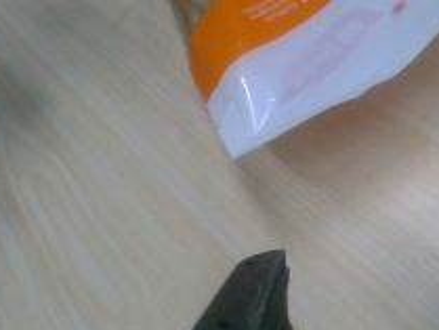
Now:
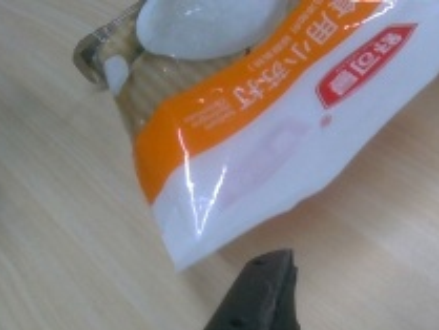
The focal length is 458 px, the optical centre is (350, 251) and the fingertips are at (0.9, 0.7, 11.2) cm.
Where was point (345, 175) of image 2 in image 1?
[410, 72]
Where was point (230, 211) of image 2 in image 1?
[290, 103]
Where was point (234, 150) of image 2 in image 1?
[296, 42]
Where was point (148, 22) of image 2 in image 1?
out of view
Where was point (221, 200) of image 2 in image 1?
[281, 94]
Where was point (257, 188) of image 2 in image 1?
[320, 79]
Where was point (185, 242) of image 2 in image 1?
[243, 135]
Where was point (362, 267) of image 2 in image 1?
[430, 170]
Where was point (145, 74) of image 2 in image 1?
out of view
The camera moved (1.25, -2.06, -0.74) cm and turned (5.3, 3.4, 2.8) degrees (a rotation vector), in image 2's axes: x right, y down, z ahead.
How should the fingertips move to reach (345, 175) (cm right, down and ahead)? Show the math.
Same point in image 1: (410, 72)
Lens distortion: small
Without the rotation = (410, 72) rotated by (-5.3, -3.4, -2.8) degrees = (374, 118)
Shift in y = 118 - 175 = -57 px
Pixels from centre = 118 - 251 = -133 px
Depth = (focal length × move down - pixels from centre × move ahead) / shift = (458 × (-2.06) - (-133) × (-0.74)) / (-57) = (-943.48 - 98.42) / (-57) = -1041.9 / (-57) = 18.3 cm
Right of the camera = (x - centre x) × depth / focal length = (345 - 350) × 18.3 / 458 = -0.2 cm
Down from the camera = (y - centre y) × depth / focal length = (175 - 251) × 18.3 / 458 = -3.0 cm
Offset = (right, down, depth) - fingertips = (-0.2, -3.0, 18.3) - (0.9, 0.7, 11.2) = (-1.1, -3.7, 7.1) cm
Between the fingers? no
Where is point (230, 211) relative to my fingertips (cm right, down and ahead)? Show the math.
Same point in image 1: (290, 103)
Lens distortion: small
Without the rotation = (290, 103) rotated by (-5.3, -3.4, -2.8) degrees = (258, 151)
Shift in y = 151 - 211 = -60 px
Pixels from centre = 151 - 251 = -100 px
Depth = (focal length × move down - pixels from centre × move ahead) / shift = (458 × (-2.06) - (-100) × (-0.74)) / (-60) = (-943.48 - 74) / (-60) = -1017.48 / (-60) = 17.0 cm
Right of the camera = (x - centre x) × depth / focal length = (230 - 350) × 17.0 / 458 = -4.5 cm
Down from the camera = (y - centre y) × depth / focal length = (211 - 251) × 17.0 / 458 = -1.5 cm
Offset = (right, down, depth) - fingertips = (-4.5, -1.5, 17.0) - (0.9, 0.7, 11.2) = (-5.4, -2.2, 5.8) cm
Between the fingers? no
